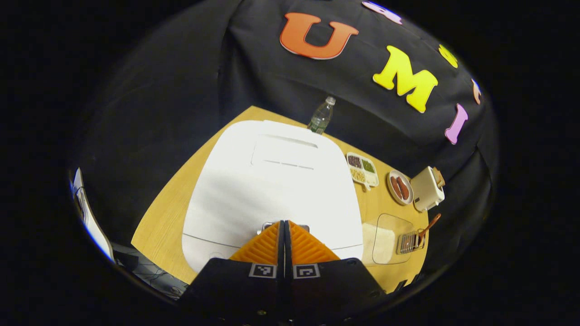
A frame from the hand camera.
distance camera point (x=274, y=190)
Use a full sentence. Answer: Point (x=274, y=190) appears at a camera distance of 7.3 in.
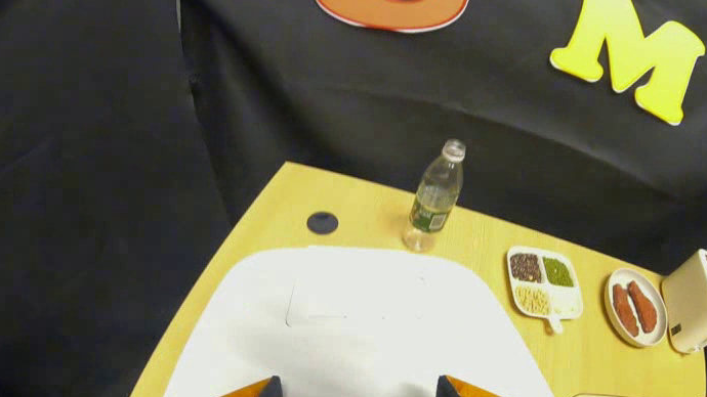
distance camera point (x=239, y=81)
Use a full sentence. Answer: Point (x=239, y=81) appears at a camera distance of 24.3 in.
